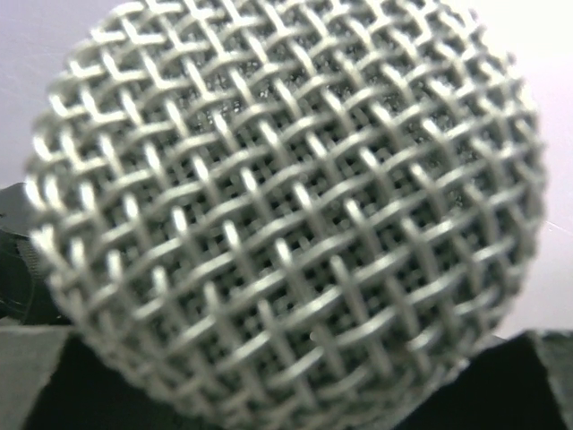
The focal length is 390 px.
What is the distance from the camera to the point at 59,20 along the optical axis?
0.619 m

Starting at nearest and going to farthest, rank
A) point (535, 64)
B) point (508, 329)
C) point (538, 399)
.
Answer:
point (538, 399) → point (535, 64) → point (508, 329)

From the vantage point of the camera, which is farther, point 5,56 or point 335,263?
point 5,56

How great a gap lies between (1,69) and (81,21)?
139mm

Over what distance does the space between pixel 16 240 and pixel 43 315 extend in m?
0.042

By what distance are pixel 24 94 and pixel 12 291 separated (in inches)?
21.98

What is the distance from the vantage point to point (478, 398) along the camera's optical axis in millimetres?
30

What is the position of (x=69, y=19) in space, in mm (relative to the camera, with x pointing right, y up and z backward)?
(-337, 305, -626)

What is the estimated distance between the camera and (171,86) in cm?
4.3

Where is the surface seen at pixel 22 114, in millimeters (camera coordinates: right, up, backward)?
(-426, 164, -656)

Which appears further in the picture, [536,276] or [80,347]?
[536,276]

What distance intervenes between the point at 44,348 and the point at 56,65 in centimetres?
75.1

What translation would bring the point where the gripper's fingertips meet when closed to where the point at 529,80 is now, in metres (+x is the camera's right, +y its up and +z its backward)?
(0.352, 0.218, -0.398)

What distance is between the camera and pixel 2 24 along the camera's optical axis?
1.907 ft

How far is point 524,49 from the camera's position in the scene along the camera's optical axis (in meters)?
0.548

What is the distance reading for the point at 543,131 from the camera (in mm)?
540

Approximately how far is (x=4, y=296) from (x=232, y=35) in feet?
0.782

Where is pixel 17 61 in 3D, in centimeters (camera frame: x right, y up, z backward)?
(-40.6, 23.3, -61.5)

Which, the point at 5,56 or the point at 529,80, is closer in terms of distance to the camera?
the point at 529,80

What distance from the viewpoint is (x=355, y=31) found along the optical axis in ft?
0.136

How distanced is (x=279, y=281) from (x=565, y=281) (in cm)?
65.6

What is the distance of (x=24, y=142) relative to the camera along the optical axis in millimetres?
680

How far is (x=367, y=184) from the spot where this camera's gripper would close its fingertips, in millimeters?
111

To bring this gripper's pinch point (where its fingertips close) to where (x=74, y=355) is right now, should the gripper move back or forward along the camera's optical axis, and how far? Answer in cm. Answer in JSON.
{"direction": "back", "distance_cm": 11.5}

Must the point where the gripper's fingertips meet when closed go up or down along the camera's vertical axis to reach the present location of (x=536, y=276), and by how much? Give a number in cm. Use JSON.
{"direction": "down", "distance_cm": 7.7}

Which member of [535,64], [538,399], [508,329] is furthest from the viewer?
[508,329]

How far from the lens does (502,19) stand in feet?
1.849
